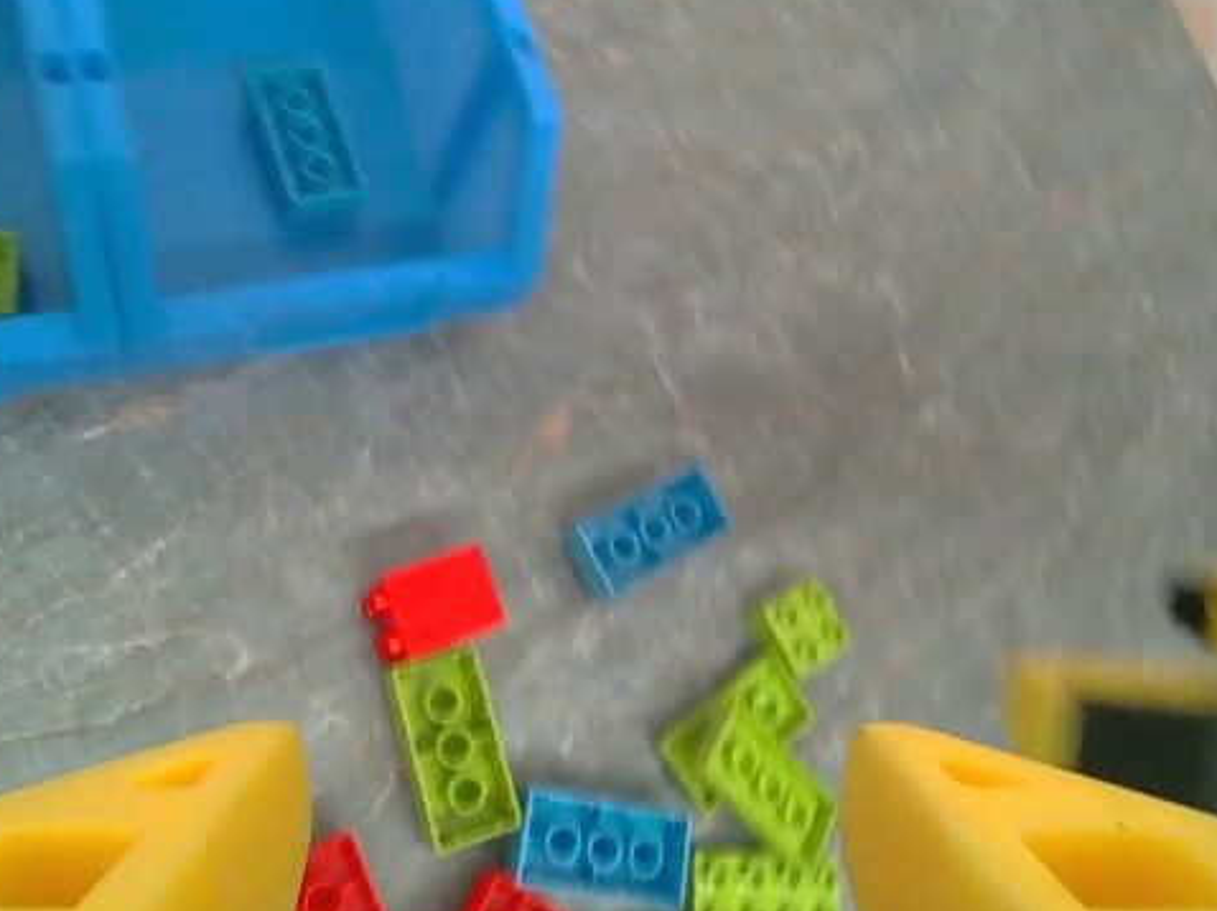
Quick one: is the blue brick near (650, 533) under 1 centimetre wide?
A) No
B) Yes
A
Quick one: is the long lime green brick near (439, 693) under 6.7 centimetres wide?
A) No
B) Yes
B
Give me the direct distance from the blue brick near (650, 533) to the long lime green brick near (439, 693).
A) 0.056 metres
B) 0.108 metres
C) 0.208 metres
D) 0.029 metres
B
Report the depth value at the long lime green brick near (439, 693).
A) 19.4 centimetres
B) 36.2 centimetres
B
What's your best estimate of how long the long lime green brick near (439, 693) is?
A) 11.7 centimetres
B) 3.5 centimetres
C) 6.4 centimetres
C
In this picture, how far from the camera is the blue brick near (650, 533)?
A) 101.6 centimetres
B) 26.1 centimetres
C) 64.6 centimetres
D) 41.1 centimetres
D
